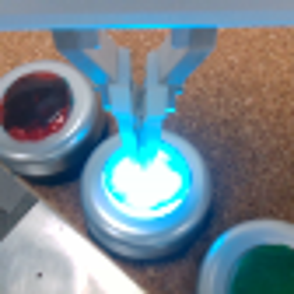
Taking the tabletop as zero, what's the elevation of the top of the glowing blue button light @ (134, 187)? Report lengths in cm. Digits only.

5

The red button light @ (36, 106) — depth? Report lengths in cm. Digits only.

20

